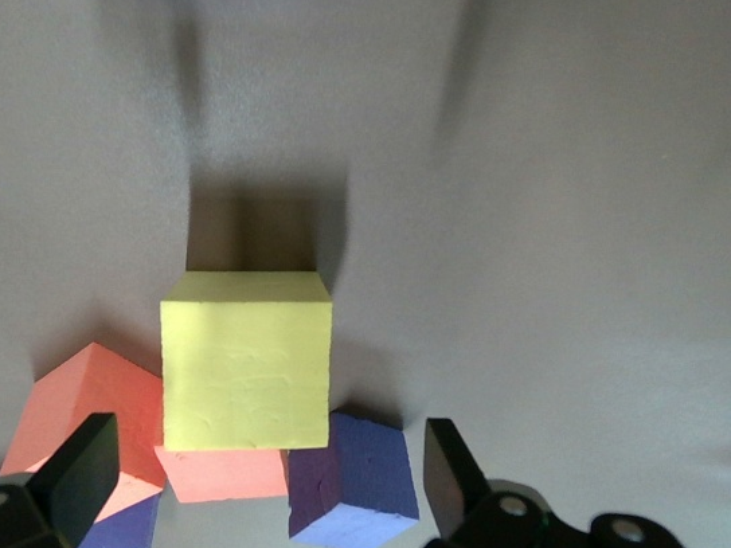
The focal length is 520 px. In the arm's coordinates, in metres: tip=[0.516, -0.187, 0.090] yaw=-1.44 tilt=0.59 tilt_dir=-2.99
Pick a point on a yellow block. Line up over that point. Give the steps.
Yellow block: at (245, 336)
Going straight down, the gripper lands at: (275, 345)
Offset right in the image ~ -0.011 m
Offset up in the image ~ 0.003 m
Image right, in the arm's axes = (cos(yaw), sin(yaw)) = (cos(-1.44), sin(-1.44)) = (0.130, -0.991)
Image up, in the arm's axes = (-sin(yaw), cos(yaw)) = (0.991, 0.130)
Move = offset right * image right + offset up * image up = -0.011 * (0.130, -0.991) + 0.003 * (0.991, 0.130) = (0.002, 0.011) m
Target = tip + move = (0.516, -0.187) + (0.002, 0.011) = (0.518, -0.176) m
Length of the move = sqrt(0.002**2 + 0.011**2) = 0.011 m
Already lined up (within 0.02 m)? 0.011 < 0.02, so yes
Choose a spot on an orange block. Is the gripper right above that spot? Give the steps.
Orange block: at (203, 476)
Going straight down, the gripper lands at: (275, 345)
Offset right in the image ~ -0.043 m
Offset up in the image ~ -0.102 m
Image right, in the arm's axes = (cos(yaw), sin(yaw)) = (cos(-1.44), sin(-1.44)) = (0.130, -0.991)
Image up, in the arm's axes = (-sin(yaw), cos(yaw)) = (0.991, 0.130)
Move = offset right * image right + offset up * image up = -0.043 * (0.130, -0.991) + (-0.102) * (0.991, 0.130) = (-0.107, 0.029) m
Target = tip + move = (0.516, -0.187) + (-0.107, 0.029) = (0.409, -0.158) m
Length of the move = sqrt((-0.107)**2 + 0.029**2) = 0.111 m
Lined up (within 0.02 m)? 0.111 >= 0.02, so no
